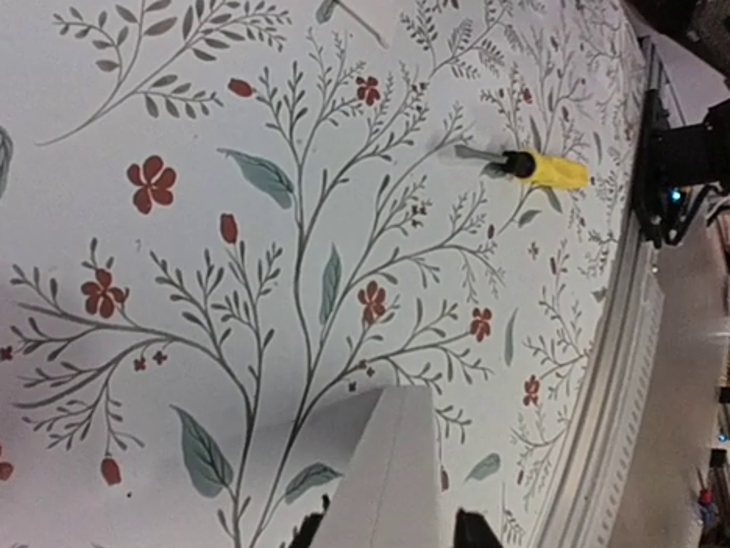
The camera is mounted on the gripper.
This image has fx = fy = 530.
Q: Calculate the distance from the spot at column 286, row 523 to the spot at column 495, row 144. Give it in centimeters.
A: Approximately 21.5 cm.
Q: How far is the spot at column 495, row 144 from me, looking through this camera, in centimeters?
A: About 27.9 cm.
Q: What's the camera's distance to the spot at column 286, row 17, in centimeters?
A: About 18.7 cm from the camera.
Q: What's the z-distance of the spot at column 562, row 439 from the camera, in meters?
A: Estimated at 0.310 m.
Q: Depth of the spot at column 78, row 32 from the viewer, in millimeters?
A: Approximately 133 mm.
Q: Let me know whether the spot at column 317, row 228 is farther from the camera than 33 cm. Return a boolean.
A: false
